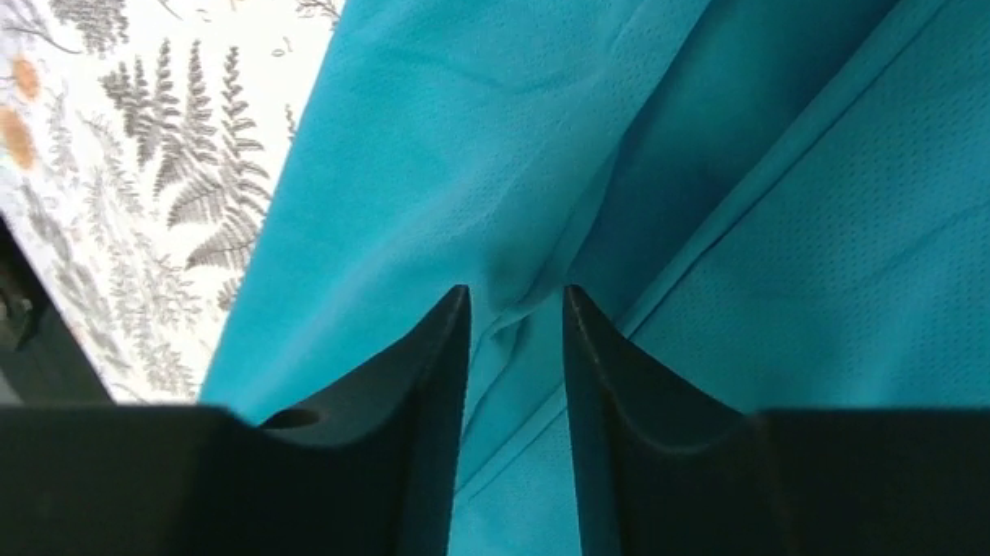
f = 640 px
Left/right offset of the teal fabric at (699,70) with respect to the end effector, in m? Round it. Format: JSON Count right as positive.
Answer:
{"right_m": 0.04}
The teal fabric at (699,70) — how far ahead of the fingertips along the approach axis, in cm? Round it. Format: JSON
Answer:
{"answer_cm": 2}
